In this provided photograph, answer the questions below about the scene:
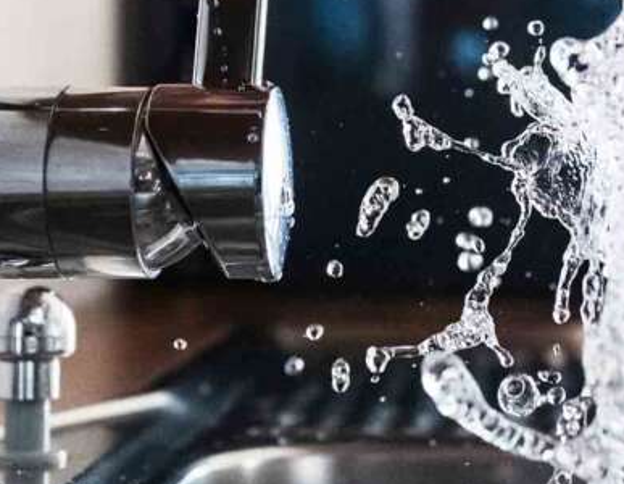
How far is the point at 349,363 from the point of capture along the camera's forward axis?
1151 mm

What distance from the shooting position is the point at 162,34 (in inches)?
57.4

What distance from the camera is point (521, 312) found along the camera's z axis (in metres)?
1.40

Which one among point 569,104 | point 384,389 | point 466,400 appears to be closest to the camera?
point 466,400

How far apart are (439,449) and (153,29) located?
2.23ft

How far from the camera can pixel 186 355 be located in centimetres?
112

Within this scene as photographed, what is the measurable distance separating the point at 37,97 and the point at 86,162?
0.03m

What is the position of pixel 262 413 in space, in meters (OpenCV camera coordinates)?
(-0.03, 0.11, 0.97)

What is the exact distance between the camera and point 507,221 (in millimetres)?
1428

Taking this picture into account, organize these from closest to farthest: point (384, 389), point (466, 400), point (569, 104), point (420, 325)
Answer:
point (466, 400) < point (569, 104) < point (384, 389) < point (420, 325)

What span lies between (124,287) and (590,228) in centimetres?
71

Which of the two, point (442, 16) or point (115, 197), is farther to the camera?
point (442, 16)

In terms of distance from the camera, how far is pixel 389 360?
46.4 inches

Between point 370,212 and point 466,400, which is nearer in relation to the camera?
point 466,400

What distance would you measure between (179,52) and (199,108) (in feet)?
3.06

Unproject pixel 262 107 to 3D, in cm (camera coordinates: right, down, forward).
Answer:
(-2, -5, 53)

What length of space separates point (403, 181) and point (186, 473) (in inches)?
27.8

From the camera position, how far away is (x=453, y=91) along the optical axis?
57.6 inches

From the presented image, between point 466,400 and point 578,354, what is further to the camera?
point 578,354

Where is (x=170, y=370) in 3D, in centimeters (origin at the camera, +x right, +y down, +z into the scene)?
(-9, 9, 105)

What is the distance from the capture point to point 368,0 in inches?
58.4

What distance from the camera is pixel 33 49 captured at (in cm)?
119

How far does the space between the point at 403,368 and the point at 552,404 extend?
0.50ft
